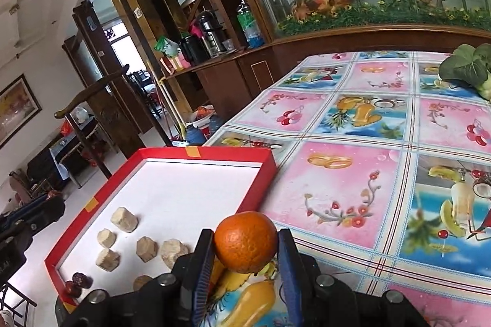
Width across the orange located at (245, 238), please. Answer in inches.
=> I'd estimate 1.2 in.
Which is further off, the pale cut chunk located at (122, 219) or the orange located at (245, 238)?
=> The farther one is the pale cut chunk.
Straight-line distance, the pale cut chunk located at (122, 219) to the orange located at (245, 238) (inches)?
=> Close to 8.3 in.
